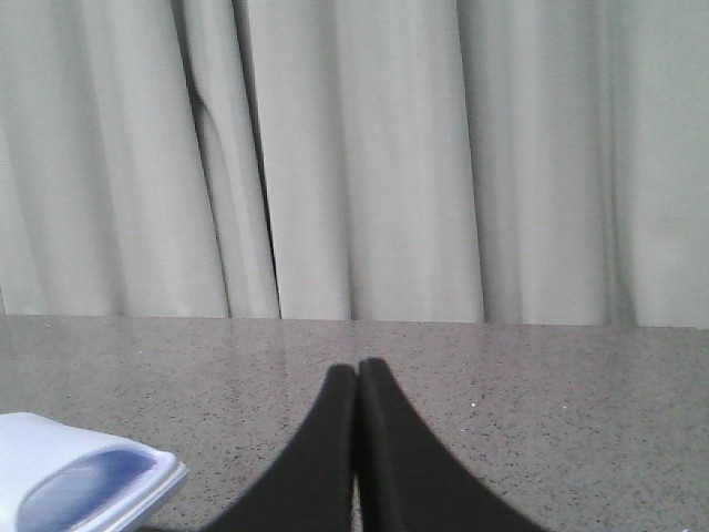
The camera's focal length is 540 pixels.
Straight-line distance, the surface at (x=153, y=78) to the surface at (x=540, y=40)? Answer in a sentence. Taking depth into account, the surface at (x=153, y=78) and the surface at (x=540, y=40) are 18.2 inches apart.
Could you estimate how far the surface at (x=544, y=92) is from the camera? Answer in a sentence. Relative to the camera, the surface at (x=544, y=92) sits at a depth of 23.4 inches.
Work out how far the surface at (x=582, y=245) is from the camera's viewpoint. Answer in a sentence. Along the camera's viewing axis, the surface at (x=582, y=245) is 24.5 inches out.
